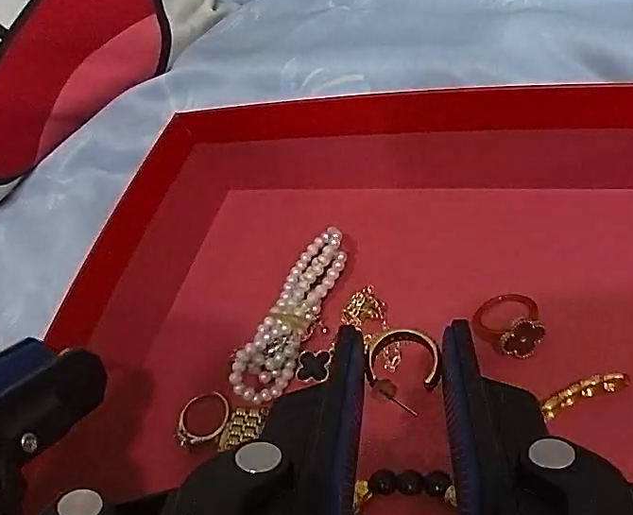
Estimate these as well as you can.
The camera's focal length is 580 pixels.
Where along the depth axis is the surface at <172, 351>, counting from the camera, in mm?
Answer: 231 millimetres
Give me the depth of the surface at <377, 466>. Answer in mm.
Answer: 171 millimetres
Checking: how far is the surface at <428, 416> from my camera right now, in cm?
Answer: 17.4 centimetres
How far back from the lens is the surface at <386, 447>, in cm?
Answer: 17.4 centimetres
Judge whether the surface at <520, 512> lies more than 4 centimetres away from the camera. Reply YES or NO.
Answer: YES
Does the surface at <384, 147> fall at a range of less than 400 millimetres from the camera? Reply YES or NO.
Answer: YES
